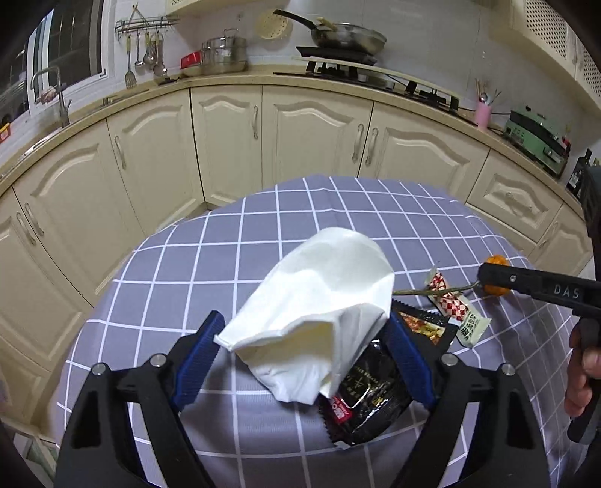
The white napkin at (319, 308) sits 0.097 m from the camera.
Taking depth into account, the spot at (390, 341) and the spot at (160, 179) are 1.104 m apart.
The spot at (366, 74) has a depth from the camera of 0.622 m.
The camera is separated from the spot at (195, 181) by 1.110 m.
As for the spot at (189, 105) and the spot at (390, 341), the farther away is the spot at (189, 105).
